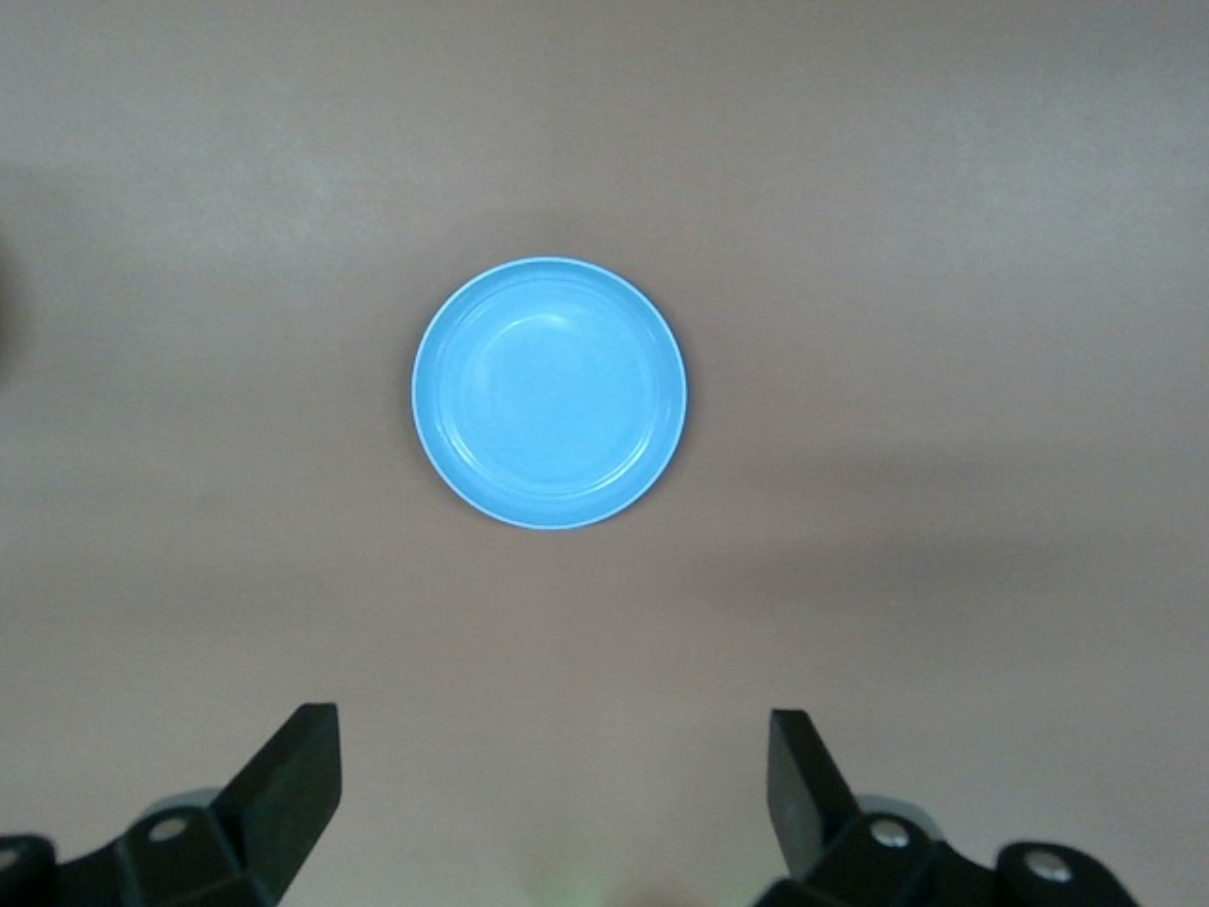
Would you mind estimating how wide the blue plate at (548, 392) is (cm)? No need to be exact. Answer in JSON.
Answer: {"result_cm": 20}
